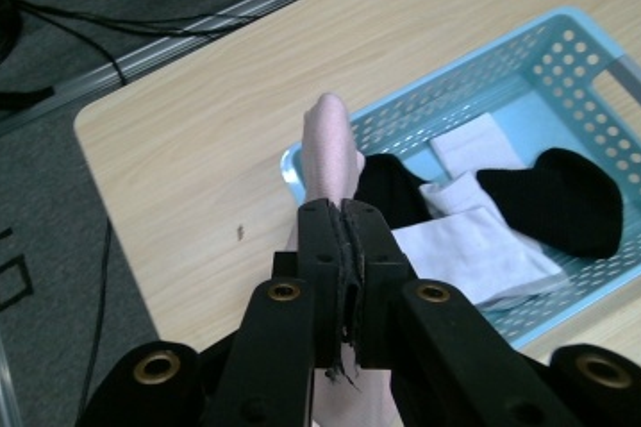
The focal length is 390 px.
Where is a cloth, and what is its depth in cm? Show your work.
Pixel: (474, 147)
Opposite edges: (444, 169), (507, 139)
Apparent size = sqrt((507 - 444)^2 + (169 - 139)^2) = 70 px
Actual size ≈ 7.1 cm
Depth = focal length * actual size / apparent size = 390 * 7.1 / 70 = 39.6 cm
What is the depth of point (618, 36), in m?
0.42
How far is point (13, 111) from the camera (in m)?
1.19
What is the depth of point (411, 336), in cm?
6.9
